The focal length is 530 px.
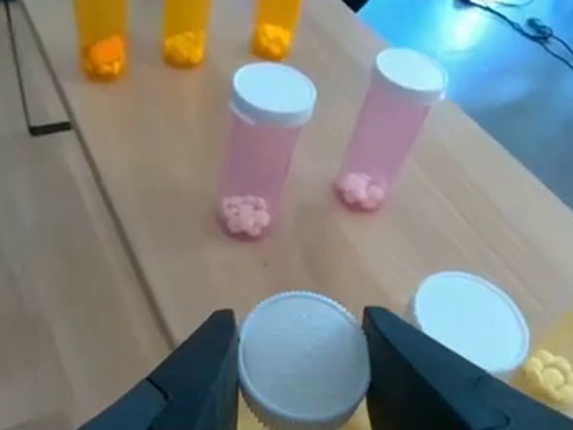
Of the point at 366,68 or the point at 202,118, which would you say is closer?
the point at 202,118

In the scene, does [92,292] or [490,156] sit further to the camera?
[92,292]

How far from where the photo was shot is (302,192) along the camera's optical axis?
0.747ft

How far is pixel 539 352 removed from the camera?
18.4 centimetres

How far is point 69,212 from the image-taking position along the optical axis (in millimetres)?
379

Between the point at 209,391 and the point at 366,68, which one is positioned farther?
the point at 366,68

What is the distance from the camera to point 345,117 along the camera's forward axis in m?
0.272

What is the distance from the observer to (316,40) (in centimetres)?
31.9

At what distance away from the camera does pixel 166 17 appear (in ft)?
0.848

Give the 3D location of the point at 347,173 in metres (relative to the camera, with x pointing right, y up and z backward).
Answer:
(0.025, 0.017, -0.225)

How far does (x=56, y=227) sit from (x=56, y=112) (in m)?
0.132

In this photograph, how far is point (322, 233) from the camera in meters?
0.215

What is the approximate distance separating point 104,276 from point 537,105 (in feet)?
7.912

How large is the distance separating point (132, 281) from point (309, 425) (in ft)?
0.935

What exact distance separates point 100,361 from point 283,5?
0.739 feet

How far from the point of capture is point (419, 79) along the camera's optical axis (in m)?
0.186

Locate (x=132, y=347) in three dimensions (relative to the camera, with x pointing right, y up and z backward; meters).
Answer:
(-0.095, -0.081, -0.319)

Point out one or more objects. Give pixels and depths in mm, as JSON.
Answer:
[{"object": "yellow bottle", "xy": [302, 375], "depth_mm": 91}, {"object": "shelf", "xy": [194, 160], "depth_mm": 228}]
